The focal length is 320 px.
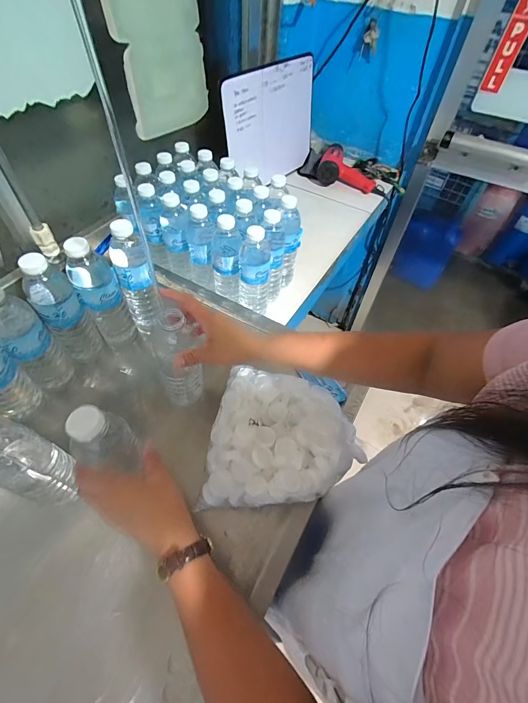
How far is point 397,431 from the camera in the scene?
1.399 m

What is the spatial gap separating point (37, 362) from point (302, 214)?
2.765 feet

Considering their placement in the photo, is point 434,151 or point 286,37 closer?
point 286,37

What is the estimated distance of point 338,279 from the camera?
152.6 cm

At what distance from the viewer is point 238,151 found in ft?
2.939

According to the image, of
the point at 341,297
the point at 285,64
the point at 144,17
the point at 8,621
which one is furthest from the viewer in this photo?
the point at 341,297

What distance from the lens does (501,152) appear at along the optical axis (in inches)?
35.24

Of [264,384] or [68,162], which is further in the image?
[68,162]

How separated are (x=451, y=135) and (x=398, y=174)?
0.617ft

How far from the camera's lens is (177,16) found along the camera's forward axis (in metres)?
0.596

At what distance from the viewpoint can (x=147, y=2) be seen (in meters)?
0.549

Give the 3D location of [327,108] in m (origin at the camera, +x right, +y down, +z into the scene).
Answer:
(0.213, -0.817, 1.076)

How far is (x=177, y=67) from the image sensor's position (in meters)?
0.654

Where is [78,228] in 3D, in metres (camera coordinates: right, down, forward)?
(-0.373, -0.247, 0.644)

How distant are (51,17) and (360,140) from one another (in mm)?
966

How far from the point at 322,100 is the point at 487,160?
0.542 metres

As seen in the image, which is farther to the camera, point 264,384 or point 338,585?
point 264,384

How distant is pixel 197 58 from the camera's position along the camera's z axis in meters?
0.702

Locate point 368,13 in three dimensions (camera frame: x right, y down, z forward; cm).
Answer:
(28.5, -91.9, 87.3)

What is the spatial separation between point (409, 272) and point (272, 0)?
1509 mm

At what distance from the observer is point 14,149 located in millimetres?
522

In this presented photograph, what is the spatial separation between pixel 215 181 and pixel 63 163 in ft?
0.916

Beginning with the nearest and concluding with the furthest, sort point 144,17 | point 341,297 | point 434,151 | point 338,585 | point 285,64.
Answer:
1. point 338,585
2. point 144,17
3. point 285,64
4. point 434,151
5. point 341,297
